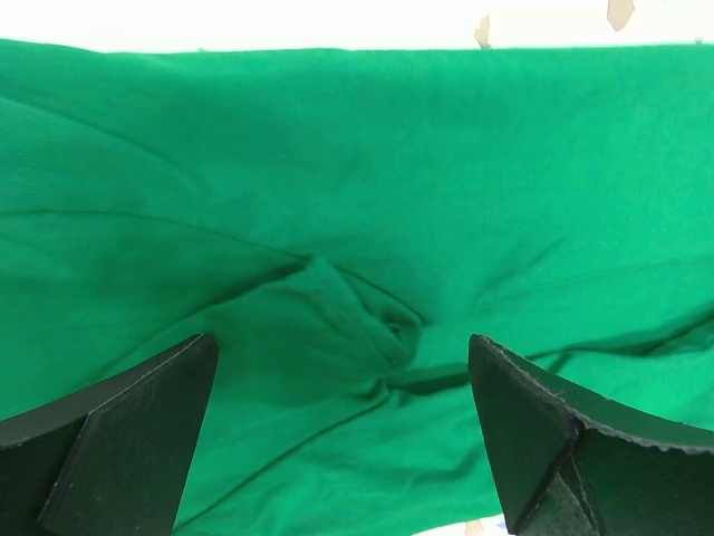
Would a 0.033 m advance of the TCP along its approach vector fall short of the cloth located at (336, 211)? yep
is it lined up with the cloth within 0.038 m or not yep
